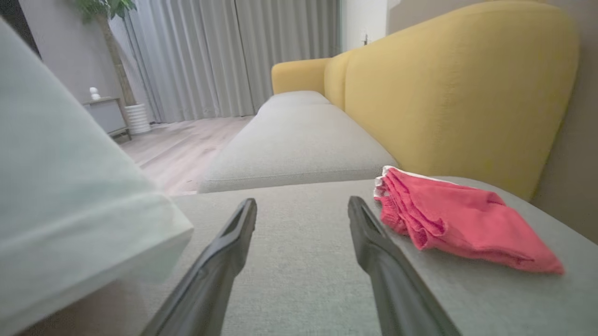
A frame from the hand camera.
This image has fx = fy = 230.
Which is farther away in this picture, the spot at pixel 366,323 or the spot at pixel 474,241? -> The spot at pixel 474,241.
What's the distance from my viewpoint to the spot at pixel 316,18? -> Approximately 121.1 inches.
What depth does the camera see the spot at pixel 239,285 at? -> Approximately 8.6 inches.
If you stretched a string from the spot at pixel 386,273 straight to the spot at pixel 417,285, how long would it be? -> Approximately 0.4 inches.
